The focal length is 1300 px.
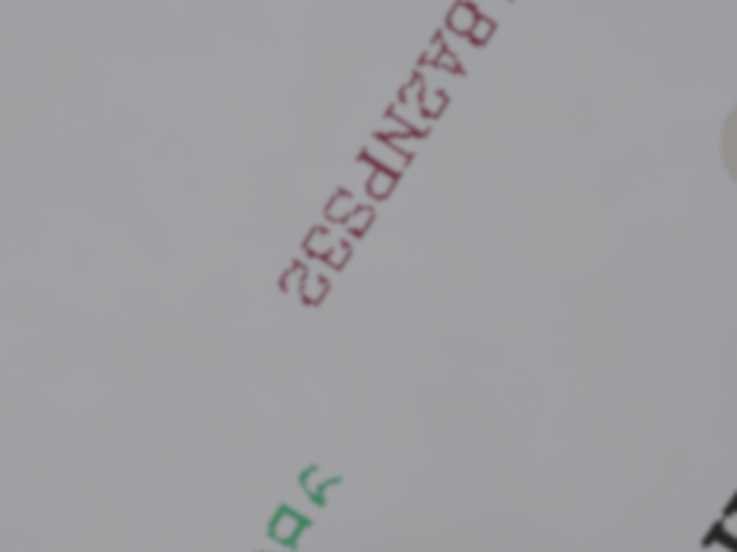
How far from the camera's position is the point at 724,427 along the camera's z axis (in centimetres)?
9.9

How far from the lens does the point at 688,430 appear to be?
9.9 centimetres

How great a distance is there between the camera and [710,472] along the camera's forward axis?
9.9 cm

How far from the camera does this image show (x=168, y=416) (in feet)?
0.330

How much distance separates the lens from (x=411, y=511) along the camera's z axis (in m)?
0.101

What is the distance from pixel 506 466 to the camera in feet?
0.328
